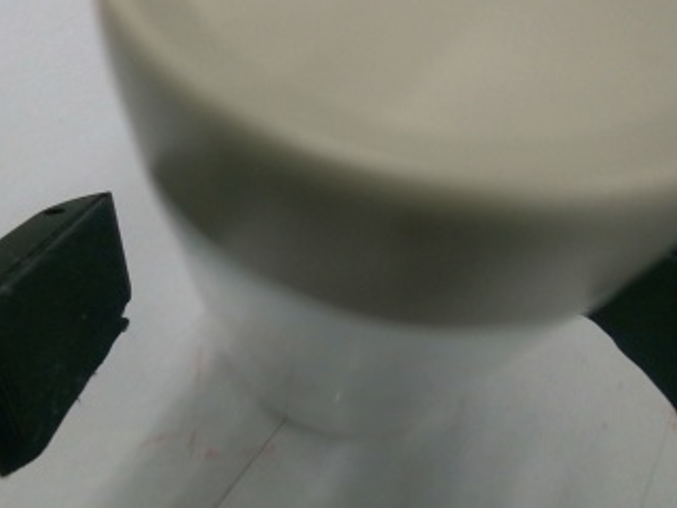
Prompt: Quick one: depth of the spot at pixel column 665, row 426?
Response: ~14.0 cm.

Prompt: Which of the two, the spot at pixel column 130, row 189 or the spot at pixel column 297, row 473, is further from the camera?
Response: The spot at pixel column 130, row 189.

Prompt: Please report the distance between the lens and the spot at pixel column 153, row 369.
Response: ~13.4 cm.

Prompt: distance from camera to the spot at pixel column 593, row 439?
Response: ~13.6 cm.

